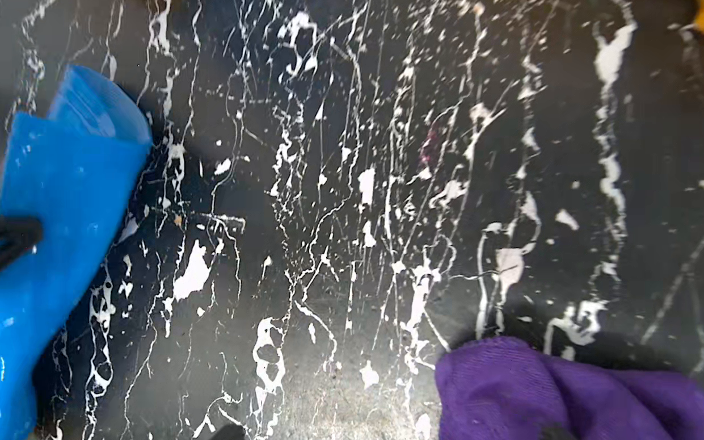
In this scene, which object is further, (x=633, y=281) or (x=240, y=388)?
(x=240, y=388)

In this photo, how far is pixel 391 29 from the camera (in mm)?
236

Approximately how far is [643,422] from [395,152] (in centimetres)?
16.8

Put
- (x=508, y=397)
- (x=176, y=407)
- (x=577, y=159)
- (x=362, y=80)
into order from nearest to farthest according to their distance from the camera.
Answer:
1. (x=508, y=397)
2. (x=577, y=159)
3. (x=362, y=80)
4. (x=176, y=407)

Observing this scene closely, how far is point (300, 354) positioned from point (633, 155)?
0.696ft

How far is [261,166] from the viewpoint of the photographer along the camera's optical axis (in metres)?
0.271

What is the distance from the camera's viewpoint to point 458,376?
0.173 metres

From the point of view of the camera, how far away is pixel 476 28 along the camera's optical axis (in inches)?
8.30

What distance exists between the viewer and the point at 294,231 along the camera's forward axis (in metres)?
0.254

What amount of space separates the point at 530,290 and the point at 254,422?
19.0 centimetres

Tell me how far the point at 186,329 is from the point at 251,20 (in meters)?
0.212

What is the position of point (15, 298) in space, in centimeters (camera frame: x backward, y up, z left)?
(-26.2, -4.6, 20.6)

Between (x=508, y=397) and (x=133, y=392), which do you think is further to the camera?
(x=133, y=392)

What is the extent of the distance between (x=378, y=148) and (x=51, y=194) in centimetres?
18.9

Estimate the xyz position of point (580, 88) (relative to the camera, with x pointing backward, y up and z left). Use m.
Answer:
(-0.183, 0.063, -0.117)

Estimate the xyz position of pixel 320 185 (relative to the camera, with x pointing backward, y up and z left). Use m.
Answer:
(-0.249, 0.020, 0.019)

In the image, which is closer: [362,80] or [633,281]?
[633,281]

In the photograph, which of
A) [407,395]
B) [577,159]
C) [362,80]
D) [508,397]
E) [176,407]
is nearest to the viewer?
[508,397]

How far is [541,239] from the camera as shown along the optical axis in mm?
186

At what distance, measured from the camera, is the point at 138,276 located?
315 millimetres

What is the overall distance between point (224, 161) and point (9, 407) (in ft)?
0.725

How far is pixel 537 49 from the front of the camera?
19.5cm

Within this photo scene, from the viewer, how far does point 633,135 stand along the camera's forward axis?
171 mm
